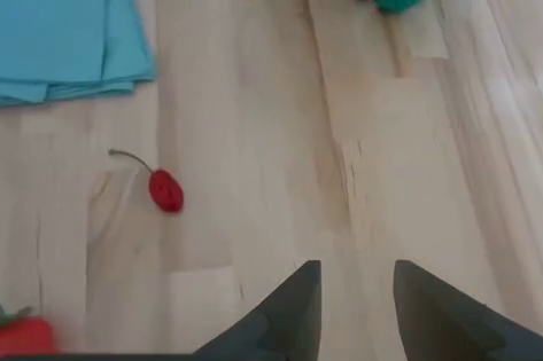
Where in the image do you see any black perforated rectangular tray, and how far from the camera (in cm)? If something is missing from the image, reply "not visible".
not visible
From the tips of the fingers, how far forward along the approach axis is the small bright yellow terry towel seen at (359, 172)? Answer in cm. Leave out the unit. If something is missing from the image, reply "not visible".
not visible
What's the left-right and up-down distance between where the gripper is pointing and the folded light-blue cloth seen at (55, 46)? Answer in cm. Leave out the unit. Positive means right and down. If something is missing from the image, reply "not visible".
[-22.0, -7.3]
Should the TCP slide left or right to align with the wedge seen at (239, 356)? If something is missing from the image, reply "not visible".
not visible
